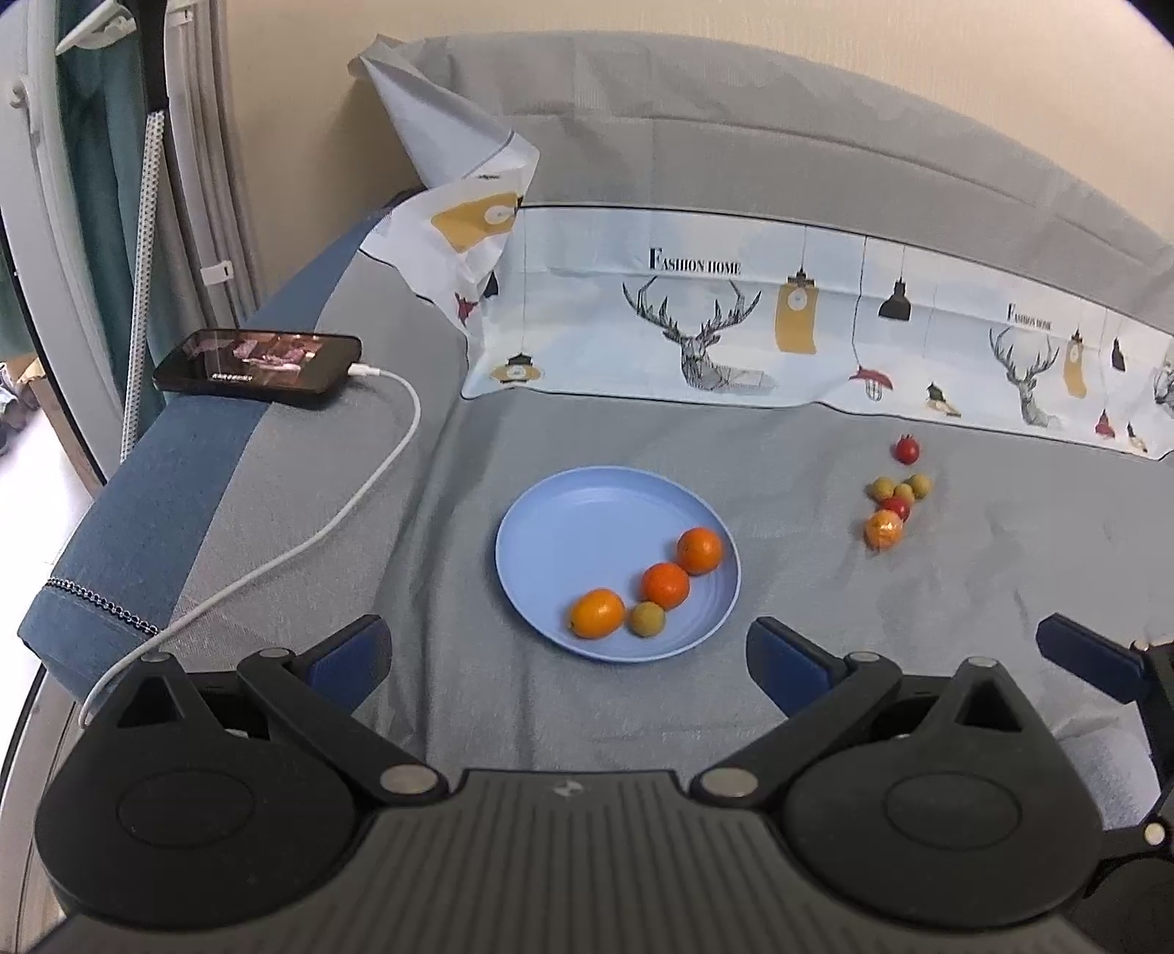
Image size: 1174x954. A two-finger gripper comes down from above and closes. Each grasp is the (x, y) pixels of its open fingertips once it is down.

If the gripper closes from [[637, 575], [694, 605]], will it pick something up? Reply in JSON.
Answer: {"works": true}

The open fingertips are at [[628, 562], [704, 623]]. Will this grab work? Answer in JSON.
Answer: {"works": true}

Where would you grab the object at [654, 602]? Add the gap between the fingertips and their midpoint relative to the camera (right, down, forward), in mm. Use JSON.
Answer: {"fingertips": [[629, 582], [685, 620]], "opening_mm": 54, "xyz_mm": [64, 86, 414]}

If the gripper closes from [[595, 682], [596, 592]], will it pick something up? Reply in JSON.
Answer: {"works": true}

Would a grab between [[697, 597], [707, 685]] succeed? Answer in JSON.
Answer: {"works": false, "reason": "slips"}

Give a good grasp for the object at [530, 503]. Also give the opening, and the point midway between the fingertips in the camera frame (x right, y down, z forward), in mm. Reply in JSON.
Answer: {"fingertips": [[655, 555], [746, 547]], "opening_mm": 83, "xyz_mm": [109, 52, 451]}

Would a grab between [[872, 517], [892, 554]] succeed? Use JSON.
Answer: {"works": true}

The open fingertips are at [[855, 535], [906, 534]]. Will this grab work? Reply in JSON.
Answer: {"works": true}

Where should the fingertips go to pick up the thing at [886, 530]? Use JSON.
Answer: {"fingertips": [[858, 519], [904, 550]]}

